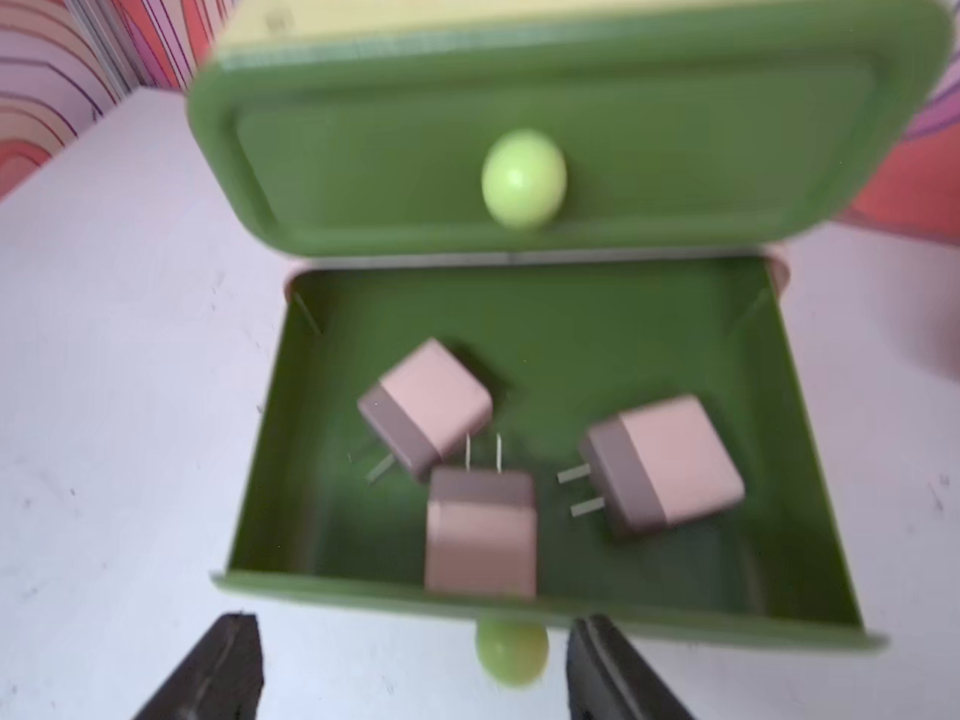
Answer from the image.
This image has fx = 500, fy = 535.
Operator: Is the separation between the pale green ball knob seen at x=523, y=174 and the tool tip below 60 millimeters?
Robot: no
